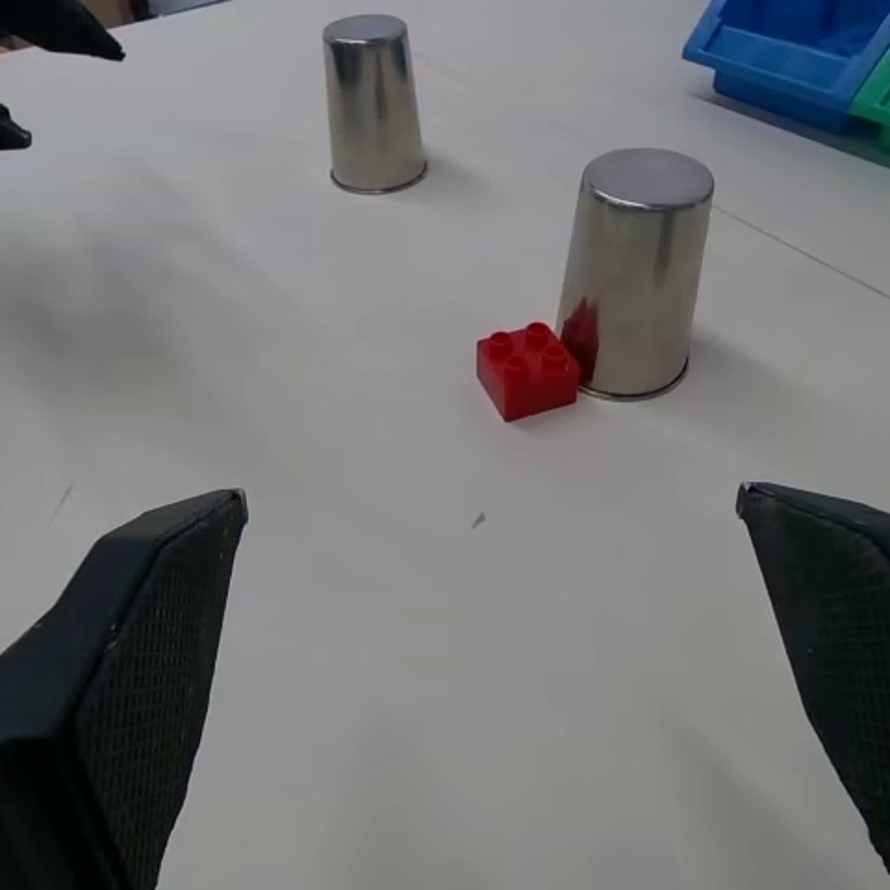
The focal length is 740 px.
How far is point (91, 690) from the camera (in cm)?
5.9
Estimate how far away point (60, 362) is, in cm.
32.2
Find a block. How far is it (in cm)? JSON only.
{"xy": [527, 371], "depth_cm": 26.9}
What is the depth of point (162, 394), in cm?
30.2
